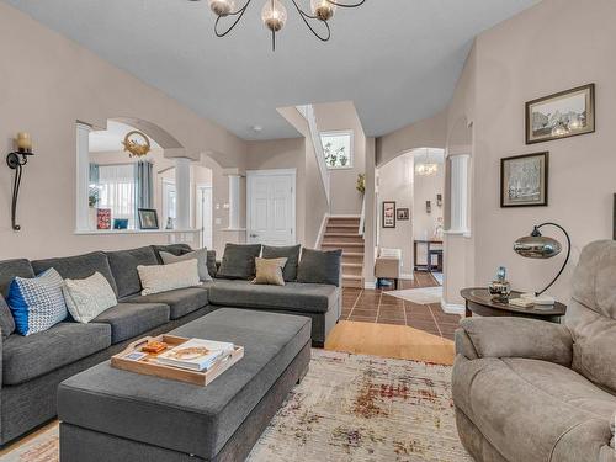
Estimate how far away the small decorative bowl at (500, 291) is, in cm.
232.0
